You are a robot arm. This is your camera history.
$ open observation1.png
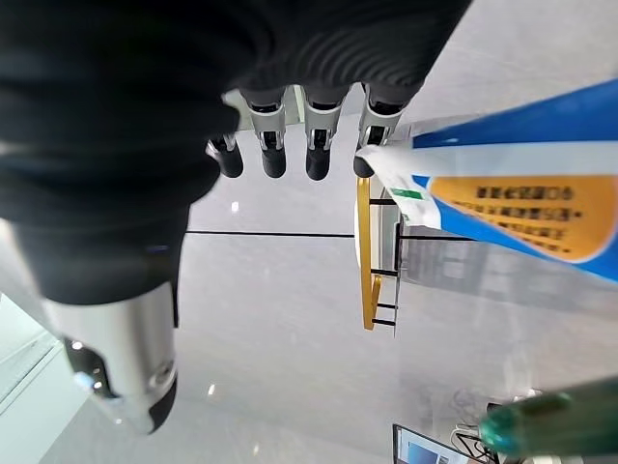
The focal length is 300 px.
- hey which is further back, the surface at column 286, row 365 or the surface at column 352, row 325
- Probably the surface at column 286, row 365.
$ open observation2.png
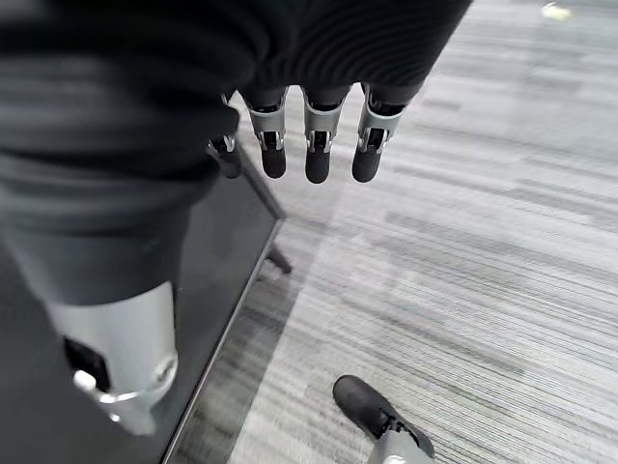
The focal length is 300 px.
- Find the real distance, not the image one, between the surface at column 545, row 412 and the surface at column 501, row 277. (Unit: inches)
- That's roughly 8.8 inches.
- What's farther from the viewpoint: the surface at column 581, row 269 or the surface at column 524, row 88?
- The surface at column 524, row 88 is further away.
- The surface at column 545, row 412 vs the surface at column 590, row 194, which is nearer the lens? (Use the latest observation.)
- Pretty sure it's the surface at column 545, row 412.
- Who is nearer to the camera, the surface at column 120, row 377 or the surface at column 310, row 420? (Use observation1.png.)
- The closer one is the surface at column 120, row 377.
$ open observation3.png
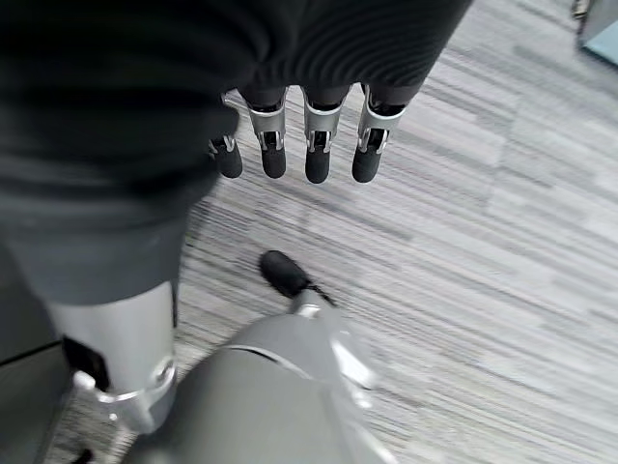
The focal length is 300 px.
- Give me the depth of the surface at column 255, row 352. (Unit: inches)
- 6.4 inches.
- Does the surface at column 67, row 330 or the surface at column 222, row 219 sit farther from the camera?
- The surface at column 222, row 219 lies farther out.
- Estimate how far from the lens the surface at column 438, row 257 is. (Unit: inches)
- The camera is 25.0 inches from the surface at column 438, row 257.
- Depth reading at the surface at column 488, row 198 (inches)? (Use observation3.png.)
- 25.7 inches or so.
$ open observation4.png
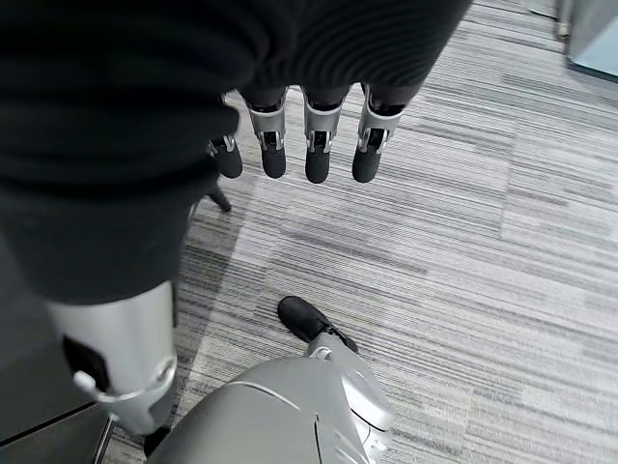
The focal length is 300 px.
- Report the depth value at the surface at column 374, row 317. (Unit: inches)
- Roughly 24.3 inches.
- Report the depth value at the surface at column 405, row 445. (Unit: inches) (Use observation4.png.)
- Approximately 22.3 inches.
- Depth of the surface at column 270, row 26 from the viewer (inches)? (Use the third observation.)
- The surface at column 270, row 26 sits about 2.4 inches away.
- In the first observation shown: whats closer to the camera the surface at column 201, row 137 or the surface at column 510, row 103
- The surface at column 201, row 137 is nearer.
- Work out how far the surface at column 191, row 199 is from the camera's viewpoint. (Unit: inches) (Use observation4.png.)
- Roughly 2.8 inches.
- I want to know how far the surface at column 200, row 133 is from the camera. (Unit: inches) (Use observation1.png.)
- It's about 2.7 inches away.
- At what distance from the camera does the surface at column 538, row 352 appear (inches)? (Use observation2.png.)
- About 20.3 inches from the camera.
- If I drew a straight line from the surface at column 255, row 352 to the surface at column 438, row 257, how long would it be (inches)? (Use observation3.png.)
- Roughly 22.5 inches in a straight line.
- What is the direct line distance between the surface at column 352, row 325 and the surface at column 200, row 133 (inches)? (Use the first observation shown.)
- About 29.6 inches apart.
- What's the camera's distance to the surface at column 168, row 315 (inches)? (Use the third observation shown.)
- Estimated at 3.0 inches.
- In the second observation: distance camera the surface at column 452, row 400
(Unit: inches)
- I'd say 20.5 inches.
